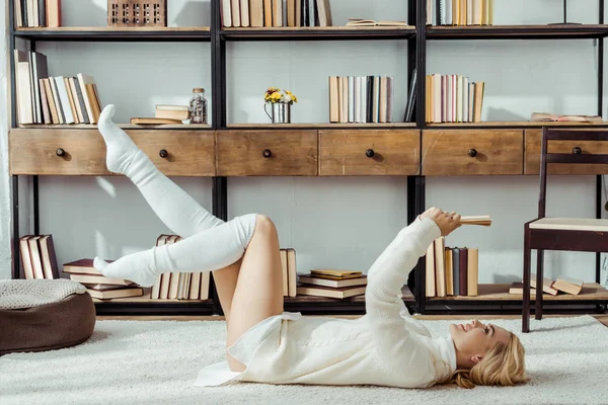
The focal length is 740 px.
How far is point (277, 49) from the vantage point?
12.0 feet

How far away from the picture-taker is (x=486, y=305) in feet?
11.3

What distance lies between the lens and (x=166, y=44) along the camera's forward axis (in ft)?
12.0

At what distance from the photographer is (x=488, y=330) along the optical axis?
2.04 m

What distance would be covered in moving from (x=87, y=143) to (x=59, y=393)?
1.43 meters

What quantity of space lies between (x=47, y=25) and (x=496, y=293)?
2.42 metres

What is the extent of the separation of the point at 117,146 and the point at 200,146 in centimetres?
105

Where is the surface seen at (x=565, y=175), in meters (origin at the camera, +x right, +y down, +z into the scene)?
(1.31, -0.13, 3.70)

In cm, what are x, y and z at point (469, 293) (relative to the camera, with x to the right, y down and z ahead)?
(76, 42, 339)

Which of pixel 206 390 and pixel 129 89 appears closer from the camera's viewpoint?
pixel 206 390

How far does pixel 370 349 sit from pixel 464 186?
6.04 feet

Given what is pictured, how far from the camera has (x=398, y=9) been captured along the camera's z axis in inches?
143

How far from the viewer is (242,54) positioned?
366 cm

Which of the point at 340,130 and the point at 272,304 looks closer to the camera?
the point at 272,304

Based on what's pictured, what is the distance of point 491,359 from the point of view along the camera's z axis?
2.09 m

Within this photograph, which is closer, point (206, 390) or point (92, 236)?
point (206, 390)

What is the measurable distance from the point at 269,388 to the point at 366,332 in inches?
13.6

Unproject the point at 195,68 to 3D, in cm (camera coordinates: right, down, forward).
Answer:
(-54, -67, 367)

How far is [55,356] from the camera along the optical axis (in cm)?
257

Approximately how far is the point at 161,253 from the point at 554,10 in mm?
2508

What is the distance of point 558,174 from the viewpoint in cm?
348
